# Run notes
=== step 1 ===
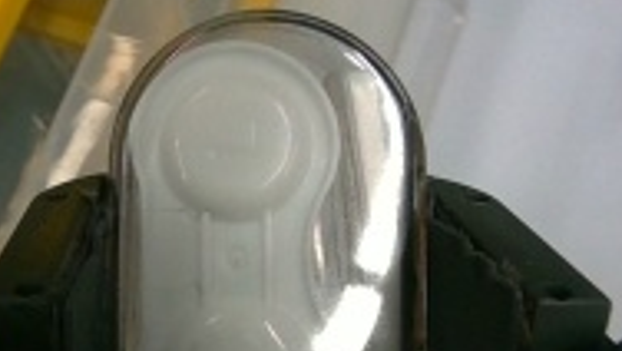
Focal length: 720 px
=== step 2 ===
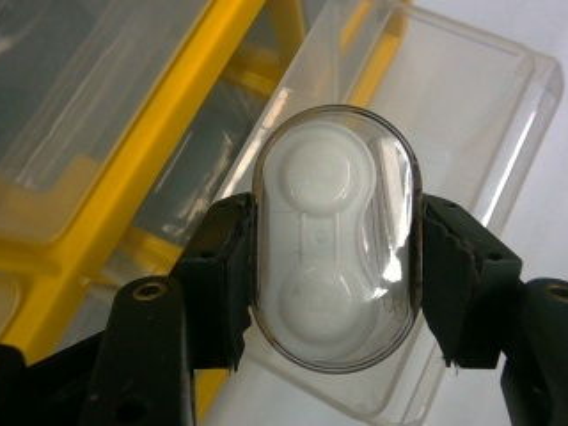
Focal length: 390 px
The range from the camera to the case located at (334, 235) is 8 centimetres.
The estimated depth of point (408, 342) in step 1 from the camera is 9 centimetres.
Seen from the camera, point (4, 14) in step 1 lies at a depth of 15 centimetres.
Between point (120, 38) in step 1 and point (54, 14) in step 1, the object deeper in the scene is point (54, 14) in step 1.
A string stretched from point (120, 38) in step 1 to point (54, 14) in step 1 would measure 9 centimetres.
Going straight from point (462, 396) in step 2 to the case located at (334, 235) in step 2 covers 25 centimetres.
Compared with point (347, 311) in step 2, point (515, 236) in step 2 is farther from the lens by 21 centimetres.
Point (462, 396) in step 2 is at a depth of 27 centimetres.
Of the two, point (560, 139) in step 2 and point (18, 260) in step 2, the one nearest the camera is point (18, 260) in step 2.
